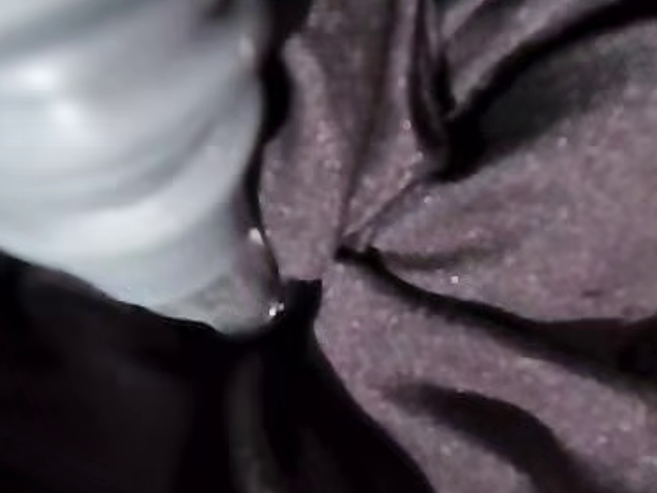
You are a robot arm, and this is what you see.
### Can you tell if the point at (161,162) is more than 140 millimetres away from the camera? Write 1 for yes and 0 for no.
0

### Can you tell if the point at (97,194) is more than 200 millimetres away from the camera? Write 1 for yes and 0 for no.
0

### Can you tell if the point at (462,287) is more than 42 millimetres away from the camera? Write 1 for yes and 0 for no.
1

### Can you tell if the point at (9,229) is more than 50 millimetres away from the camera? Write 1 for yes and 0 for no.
1

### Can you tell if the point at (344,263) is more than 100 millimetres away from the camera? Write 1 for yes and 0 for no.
0

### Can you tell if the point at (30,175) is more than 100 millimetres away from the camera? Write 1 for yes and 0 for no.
0

